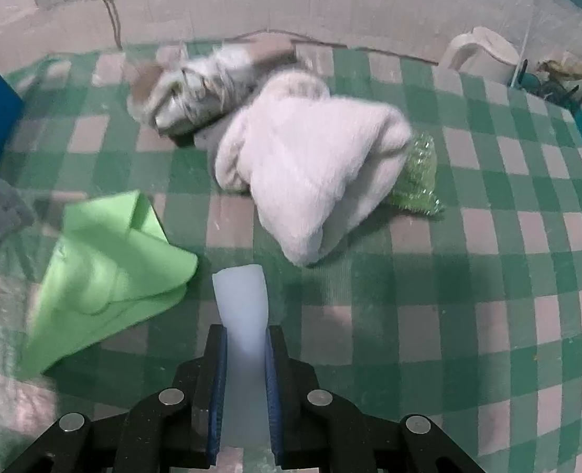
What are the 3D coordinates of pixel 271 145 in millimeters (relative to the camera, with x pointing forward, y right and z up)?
(156, -9, 45)

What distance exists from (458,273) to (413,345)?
60mm

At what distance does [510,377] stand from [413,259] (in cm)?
11.5

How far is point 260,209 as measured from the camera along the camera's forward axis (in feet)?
0.527

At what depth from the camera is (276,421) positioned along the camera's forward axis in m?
0.070

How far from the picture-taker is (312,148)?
0.133 metres

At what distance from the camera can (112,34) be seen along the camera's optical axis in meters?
0.678

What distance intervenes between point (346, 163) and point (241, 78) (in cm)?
11.2

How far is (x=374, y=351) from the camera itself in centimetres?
18.1

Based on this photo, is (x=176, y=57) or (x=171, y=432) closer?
(x=171, y=432)

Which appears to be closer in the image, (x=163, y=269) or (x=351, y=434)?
(x=351, y=434)

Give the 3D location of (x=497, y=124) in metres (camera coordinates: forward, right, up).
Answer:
(0.240, 0.192, 0.103)

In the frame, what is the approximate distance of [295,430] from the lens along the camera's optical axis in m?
0.067

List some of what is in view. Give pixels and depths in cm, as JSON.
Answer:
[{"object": "white translucent strip", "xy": [243, 306], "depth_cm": 11.7}]

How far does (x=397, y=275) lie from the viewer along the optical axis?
0.199 m

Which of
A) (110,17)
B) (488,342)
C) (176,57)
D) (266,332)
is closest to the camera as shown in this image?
(266,332)

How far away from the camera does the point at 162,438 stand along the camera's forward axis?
2.31 inches

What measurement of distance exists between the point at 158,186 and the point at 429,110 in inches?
8.63
